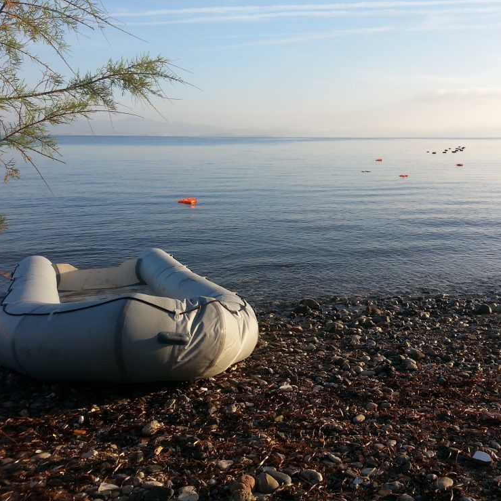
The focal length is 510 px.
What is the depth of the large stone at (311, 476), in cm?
448.0
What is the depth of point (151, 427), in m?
5.398
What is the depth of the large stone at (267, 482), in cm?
435.2
